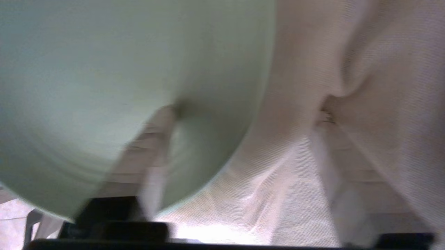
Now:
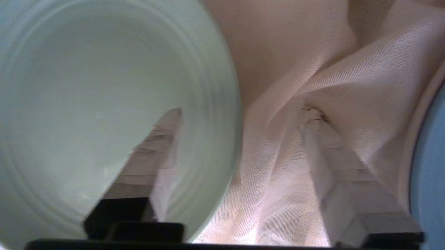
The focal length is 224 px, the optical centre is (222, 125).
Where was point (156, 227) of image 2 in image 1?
on the gripper
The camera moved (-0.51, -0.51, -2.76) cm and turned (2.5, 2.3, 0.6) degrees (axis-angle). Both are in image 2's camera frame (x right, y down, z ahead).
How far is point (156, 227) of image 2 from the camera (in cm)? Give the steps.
Match in image 1: it moves with the camera, so can't triangulate
Estimated depth ≈ 6.3 cm
